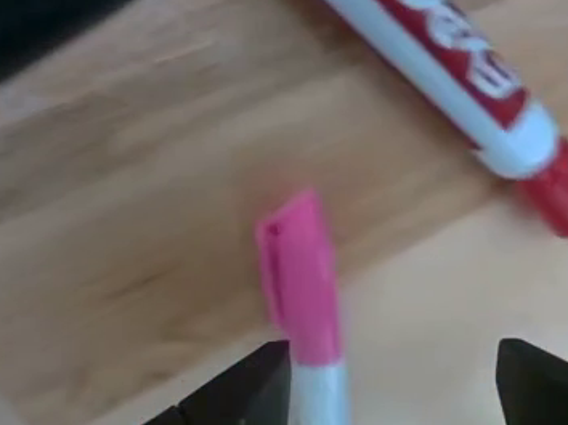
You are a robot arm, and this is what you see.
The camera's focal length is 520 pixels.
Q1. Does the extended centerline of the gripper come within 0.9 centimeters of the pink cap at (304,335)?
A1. No.

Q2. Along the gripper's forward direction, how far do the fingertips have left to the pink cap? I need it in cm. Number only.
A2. 1.4

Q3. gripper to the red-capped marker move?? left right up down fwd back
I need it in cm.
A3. right 1.5, up 5.9 and forward 1.3

